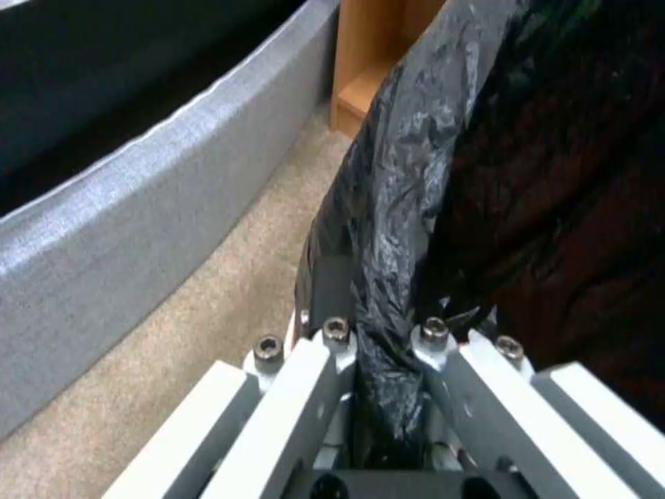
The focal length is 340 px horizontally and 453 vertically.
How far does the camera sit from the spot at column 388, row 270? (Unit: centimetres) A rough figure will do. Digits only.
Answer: 10
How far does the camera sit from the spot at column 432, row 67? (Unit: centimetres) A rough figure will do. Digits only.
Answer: 10
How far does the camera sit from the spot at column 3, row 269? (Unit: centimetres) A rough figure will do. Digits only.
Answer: 31
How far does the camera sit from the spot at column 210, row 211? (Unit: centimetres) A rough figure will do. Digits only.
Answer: 50
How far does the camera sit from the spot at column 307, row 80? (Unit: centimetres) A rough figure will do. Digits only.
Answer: 62
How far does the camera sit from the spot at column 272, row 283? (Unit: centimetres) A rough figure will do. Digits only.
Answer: 53
